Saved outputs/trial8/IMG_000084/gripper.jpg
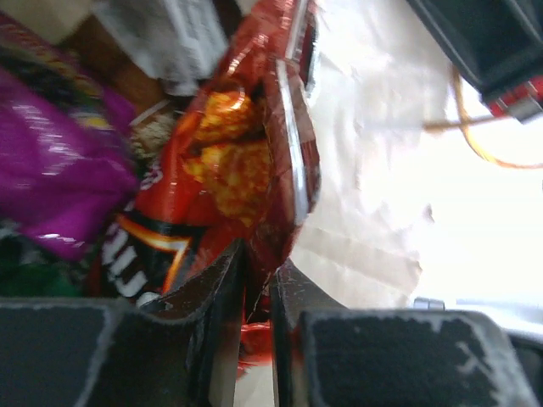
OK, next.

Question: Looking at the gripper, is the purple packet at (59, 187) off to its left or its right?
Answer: left

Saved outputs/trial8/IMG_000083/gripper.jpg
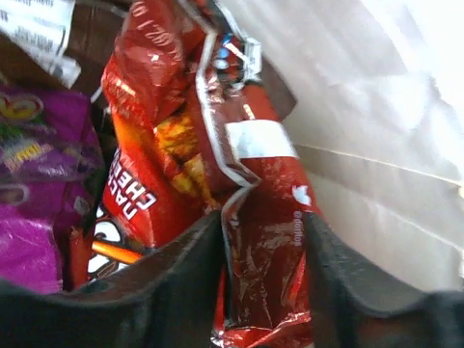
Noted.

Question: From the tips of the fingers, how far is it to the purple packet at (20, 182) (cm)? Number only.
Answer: 14.7

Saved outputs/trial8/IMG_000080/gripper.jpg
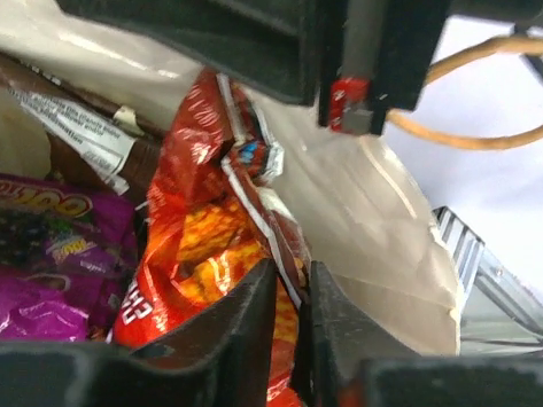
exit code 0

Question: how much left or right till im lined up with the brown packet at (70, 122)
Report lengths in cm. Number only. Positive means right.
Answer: -11.4

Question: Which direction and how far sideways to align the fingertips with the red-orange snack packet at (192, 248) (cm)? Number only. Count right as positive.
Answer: -4.7

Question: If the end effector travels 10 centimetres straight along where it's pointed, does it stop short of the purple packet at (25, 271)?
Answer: No

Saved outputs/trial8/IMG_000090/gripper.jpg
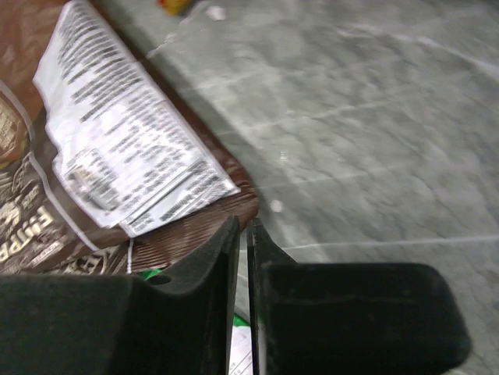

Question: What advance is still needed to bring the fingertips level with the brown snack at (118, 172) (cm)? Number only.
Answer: 2.6

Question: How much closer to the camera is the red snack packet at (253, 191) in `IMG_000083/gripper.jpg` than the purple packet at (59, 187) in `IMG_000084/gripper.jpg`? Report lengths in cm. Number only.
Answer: 2.6

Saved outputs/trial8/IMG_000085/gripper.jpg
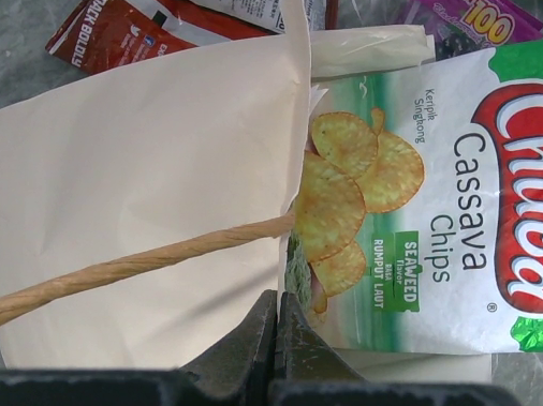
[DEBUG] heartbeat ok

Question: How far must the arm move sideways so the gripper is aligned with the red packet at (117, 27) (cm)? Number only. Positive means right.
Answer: -15.3

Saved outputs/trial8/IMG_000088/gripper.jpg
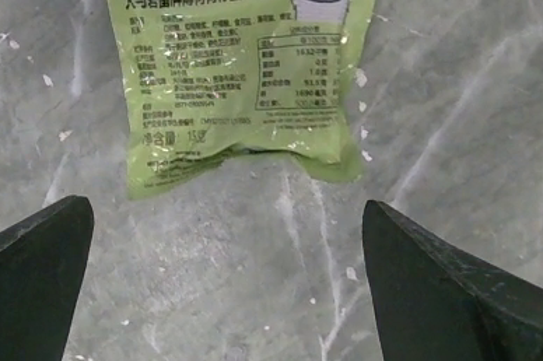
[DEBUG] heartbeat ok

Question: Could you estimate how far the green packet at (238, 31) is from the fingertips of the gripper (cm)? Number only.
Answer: 6.5

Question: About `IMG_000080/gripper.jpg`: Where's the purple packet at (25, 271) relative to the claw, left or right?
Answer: left

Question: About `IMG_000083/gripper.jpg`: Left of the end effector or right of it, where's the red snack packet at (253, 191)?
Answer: left

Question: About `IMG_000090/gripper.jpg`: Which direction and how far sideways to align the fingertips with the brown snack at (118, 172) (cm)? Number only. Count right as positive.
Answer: -7.0

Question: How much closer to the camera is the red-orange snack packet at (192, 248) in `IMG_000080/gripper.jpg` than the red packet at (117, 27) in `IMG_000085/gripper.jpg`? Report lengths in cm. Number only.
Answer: 16.9

